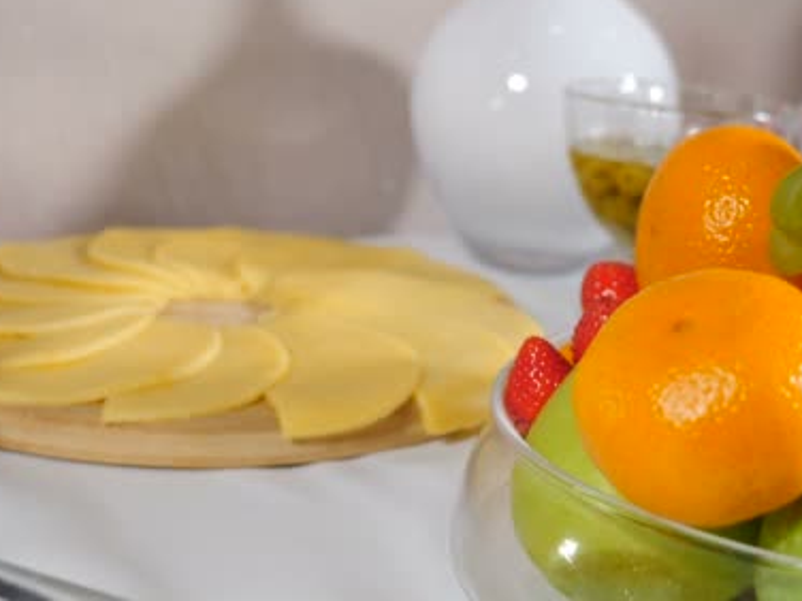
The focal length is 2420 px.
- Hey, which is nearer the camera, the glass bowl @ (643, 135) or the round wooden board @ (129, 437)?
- The round wooden board
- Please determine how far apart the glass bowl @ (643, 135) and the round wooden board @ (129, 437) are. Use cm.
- 33.6 centimetres
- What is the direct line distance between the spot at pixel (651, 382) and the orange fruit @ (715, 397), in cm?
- 1.9 centimetres
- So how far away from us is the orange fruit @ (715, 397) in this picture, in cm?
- 67.8 centimetres
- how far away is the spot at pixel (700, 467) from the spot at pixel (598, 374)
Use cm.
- 4.2 centimetres
